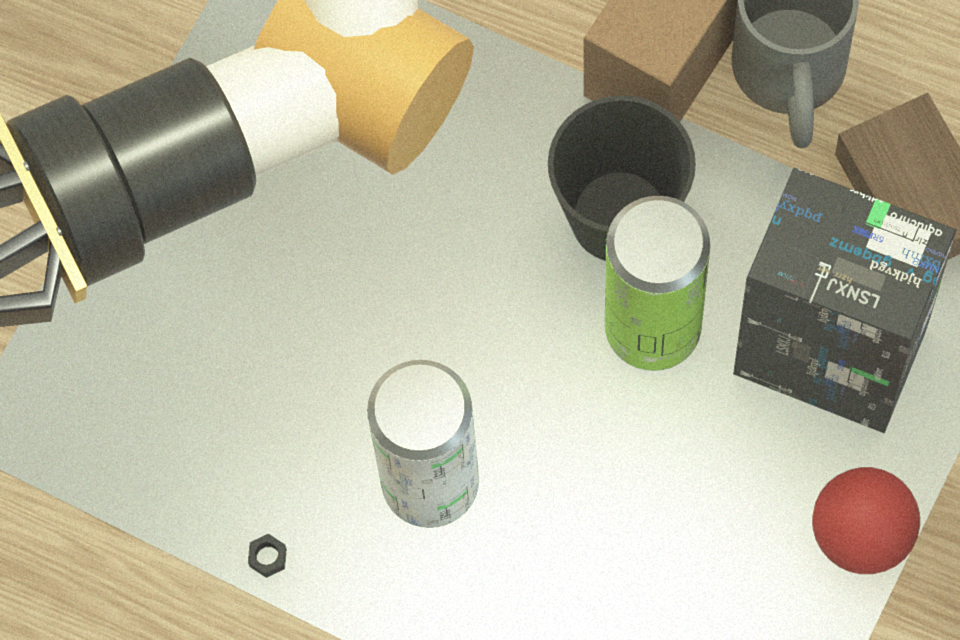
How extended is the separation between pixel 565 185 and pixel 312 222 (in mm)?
146

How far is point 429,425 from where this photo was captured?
169.1 cm

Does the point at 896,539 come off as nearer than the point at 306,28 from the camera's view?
No

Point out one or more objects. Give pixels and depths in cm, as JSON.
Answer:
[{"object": "block", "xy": [907, 162], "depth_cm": 184.1}, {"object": "nut", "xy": [259, 546], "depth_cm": 180.4}]

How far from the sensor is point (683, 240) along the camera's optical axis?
1.720 m

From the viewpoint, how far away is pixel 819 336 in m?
1.724

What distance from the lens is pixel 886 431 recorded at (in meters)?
1.823

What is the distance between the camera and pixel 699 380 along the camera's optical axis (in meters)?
1.836

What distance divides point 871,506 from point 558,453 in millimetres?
178

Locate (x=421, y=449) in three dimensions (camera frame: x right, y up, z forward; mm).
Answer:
(-29, -65, 1687)

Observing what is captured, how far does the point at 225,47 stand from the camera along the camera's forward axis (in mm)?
1908

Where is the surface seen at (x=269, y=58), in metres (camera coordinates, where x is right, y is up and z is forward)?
(-0.096, 0.119, 1.537)

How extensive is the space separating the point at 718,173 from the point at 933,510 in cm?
22.4

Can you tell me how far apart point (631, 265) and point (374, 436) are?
6.19 inches

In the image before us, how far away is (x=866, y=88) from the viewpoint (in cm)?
189.0

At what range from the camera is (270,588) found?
1.804 m

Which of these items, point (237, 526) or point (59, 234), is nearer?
point (59, 234)
